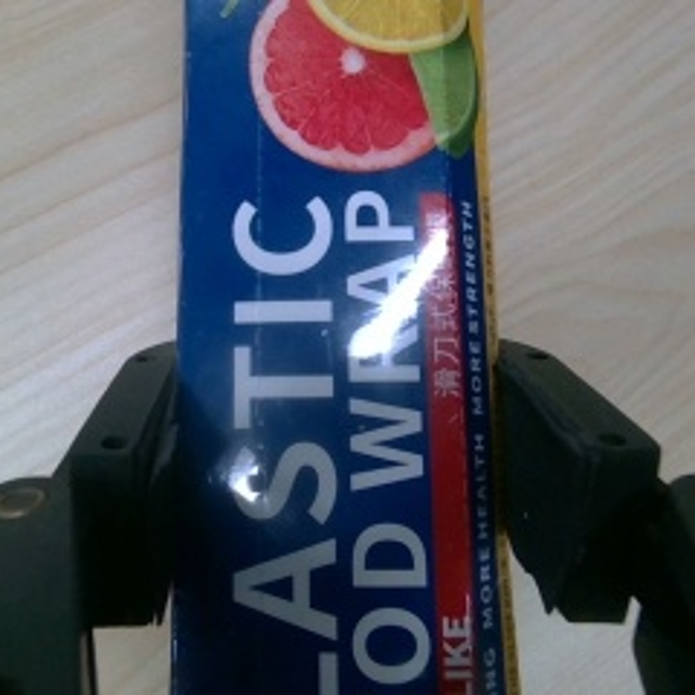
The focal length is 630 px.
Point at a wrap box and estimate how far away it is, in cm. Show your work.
Pixel: (334, 363)
Endpoints: (178, 347), (493, 347)
Apparent span = 493 − 178 = 315 px
Real span ≈ 4.6 cm
Depth = focal length × real span ÷ apparent span = 630 × 4.6 ÷ 315 = 9.2 cm
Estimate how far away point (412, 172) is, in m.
0.095
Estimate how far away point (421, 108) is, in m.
0.098
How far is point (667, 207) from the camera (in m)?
0.199
